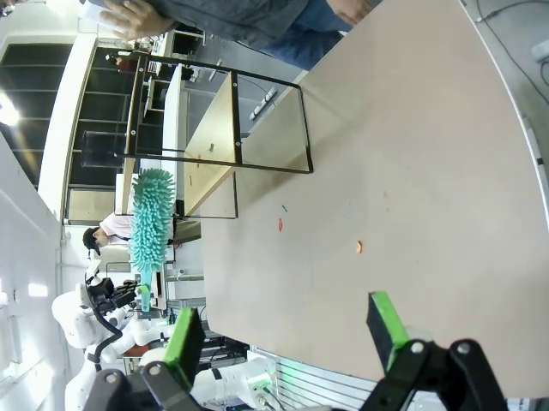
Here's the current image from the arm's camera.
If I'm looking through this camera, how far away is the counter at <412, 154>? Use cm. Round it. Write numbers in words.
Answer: Thirty-nine centimetres
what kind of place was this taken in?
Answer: it looks like an indoor robotics lab or workshop.
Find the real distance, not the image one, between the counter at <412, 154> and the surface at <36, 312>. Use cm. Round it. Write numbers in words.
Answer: Four hundred ninety-two centimetres
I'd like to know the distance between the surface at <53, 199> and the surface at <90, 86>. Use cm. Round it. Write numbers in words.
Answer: Two hundred forty-seven centimetres
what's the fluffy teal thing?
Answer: it looks like a duster with a matching teal handle.
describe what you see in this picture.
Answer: a sideways view from a gripper with black and green fingers shows a plain beige tabletop with a few tiny scraps on it, a black-framed wooden shelf, a teal duster, white robot arms and people in the background.
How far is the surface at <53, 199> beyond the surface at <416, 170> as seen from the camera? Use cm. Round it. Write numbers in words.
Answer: Four hundred twenty-five centimetres
